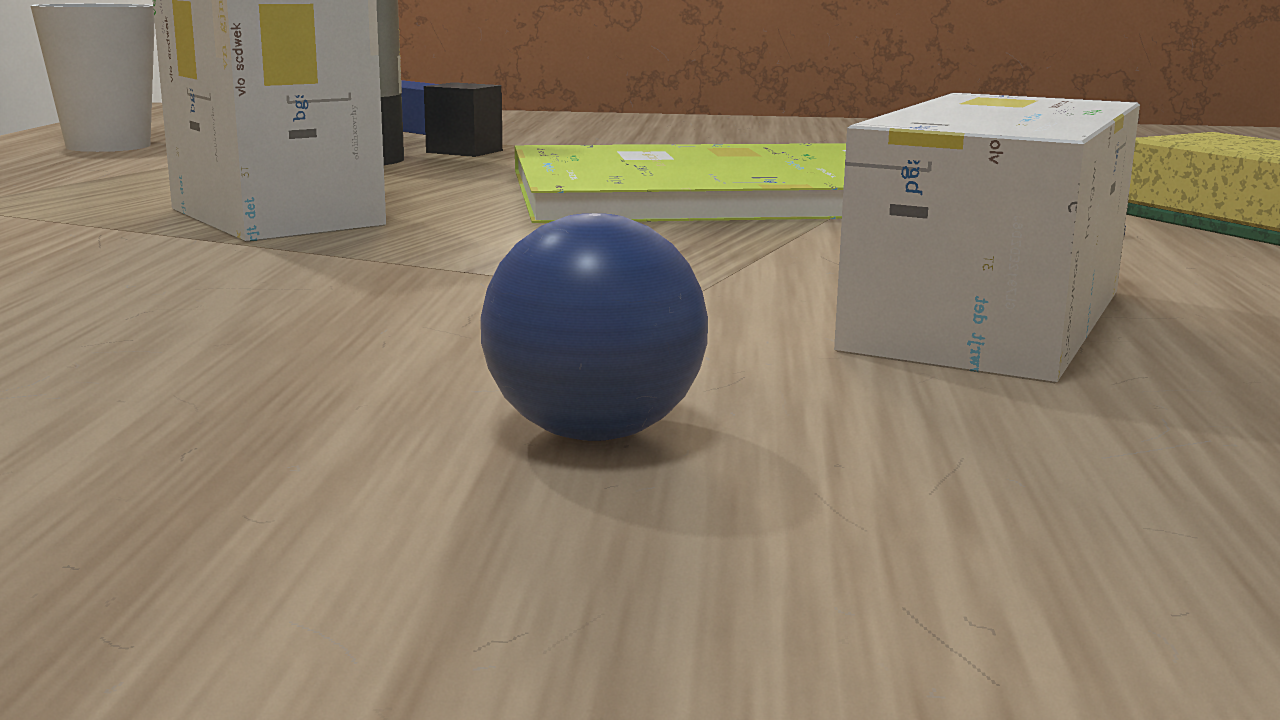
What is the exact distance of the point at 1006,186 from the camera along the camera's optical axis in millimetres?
370

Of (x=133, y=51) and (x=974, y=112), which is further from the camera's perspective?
(x=133, y=51)

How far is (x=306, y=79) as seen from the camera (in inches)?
21.77

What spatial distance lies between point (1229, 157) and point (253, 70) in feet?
1.420

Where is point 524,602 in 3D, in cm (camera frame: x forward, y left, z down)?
(24.5, 2.2, 4.6)

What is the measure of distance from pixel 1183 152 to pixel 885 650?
1.517 feet

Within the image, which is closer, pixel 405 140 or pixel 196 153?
pixel 196 153

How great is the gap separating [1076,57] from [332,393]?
0.941 metres

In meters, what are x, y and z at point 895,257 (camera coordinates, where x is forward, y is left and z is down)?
(0.390, -0.077, -0.031)

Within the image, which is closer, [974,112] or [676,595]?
[676,595]

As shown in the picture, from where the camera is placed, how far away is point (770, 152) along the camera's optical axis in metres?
0.736

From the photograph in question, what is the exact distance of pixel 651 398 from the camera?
1.008ft

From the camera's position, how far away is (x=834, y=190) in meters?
0.622

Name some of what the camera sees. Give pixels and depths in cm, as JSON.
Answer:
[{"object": "ball", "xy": [594, 327], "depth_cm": 29.7}, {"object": "block", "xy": [463, 119], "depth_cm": 80.6}]

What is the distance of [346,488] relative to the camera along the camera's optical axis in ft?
0.973

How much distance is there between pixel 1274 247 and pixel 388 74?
0.481 metres

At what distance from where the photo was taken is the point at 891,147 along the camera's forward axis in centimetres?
38.2

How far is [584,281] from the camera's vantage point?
29.8cm
